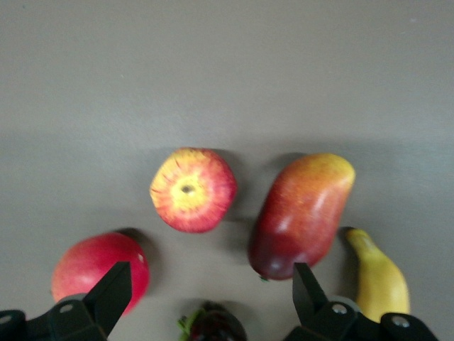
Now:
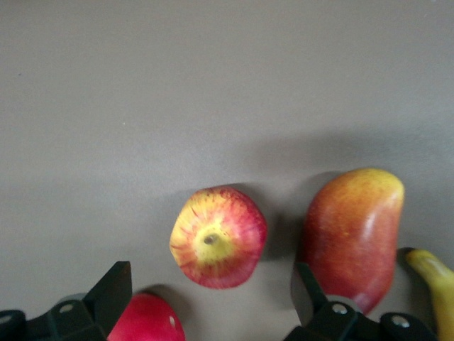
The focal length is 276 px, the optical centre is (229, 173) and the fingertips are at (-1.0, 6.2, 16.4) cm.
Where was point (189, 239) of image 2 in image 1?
[168, 186]
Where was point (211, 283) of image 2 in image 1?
[181, 226]
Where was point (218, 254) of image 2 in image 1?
[191, 202]
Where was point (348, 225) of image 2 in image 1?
[304, 196]
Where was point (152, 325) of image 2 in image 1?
[122, 257]
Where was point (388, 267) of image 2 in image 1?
[329, 235]
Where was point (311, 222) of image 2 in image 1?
[274, 189]
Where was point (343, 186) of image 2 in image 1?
[306, 164]
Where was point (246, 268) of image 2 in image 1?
[214, 218]
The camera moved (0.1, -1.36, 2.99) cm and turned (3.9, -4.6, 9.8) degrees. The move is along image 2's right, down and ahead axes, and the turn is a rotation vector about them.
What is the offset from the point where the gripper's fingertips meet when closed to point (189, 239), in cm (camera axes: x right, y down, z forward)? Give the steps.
Match in image 1: (168, 186)
Lens distortion: small
Corrected for the turn = (168, 186) rotated by (-3.9, 4.6, -9.8) degrees = (195, 213)
Parallax in y = 213 − 239 = -26 px
Pixels from centre = 213 − 173 = 40 px
Depth = (focal length × move down − pixels from centre × move ahead) / parallax = (276 × (-1.36) − 40 × 2.99) / (-26) = (-375.36 − 119.6) / (-26) = -494.96 / (-26) = 19.0 cm
Right of the camera = (x − centre x) × depth / focal length = (189 − 229) × 19.0 / 276 = -2.8 cm
Down from the camera = (y − centre y) × depth / focal length = (239 − 173) × 19.0 / 276 = 4.5 cm
From the fingertips = (right, down, depth) − fingertips = (-2.8, 4.5, 19.0) − (-1.0, 6.2, 16.4) = (-1.8, -1.7, 2.6) cm
Between the fingers? no
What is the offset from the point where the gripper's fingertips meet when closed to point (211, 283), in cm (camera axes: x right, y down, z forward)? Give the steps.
Match in image 1: (181, 226)
Lens distortion: small
Corrected for the turn = (181, 226) rotated by (-3.9, 4.6, -9.8) degrees = (214, 251)
Parallax in y = 251 − 283 = -32 px
Pixels from centre = 251 − 173 = 78 px
Depth = (focal length × move down − pixels from centre × move ahead) / parallax = (276 × (-1.36) − 78 × 2.99) / (-32) = (-375.36 − 233.22) / (-32) = -608.58 / (-32) = 19.0 cm
Right of the camera = (x − centre x) × depth / focal length = (211 − 229) × 19.0 / 276 = -1.2 cm
Down from the camera = (y − centre y) × depth / focal length = (283 − 173) × 19.0 / 276 = 7.6 cm
From the fingertips = (right, down, depth) − fingertips = (-1.2, 7.6, 19.0) − (-1.0, 6.2, 16.4) = (-0.2, 1.4, 2.6) cm
Between the fingers? no
